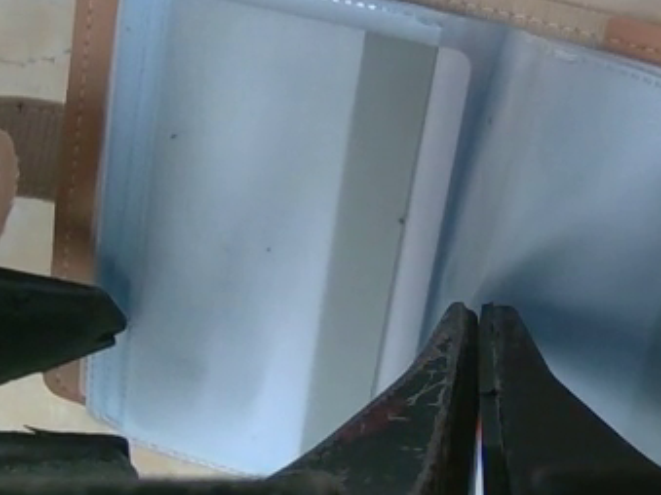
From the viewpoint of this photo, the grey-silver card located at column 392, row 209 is 14.9 cm away.
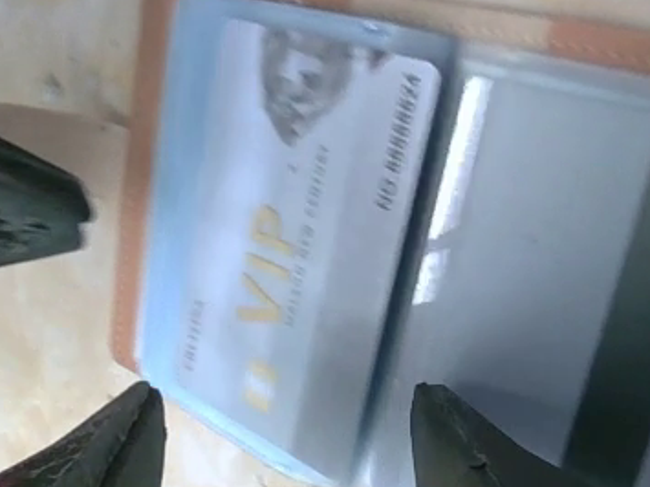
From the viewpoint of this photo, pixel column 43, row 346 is 24.1 cm away.
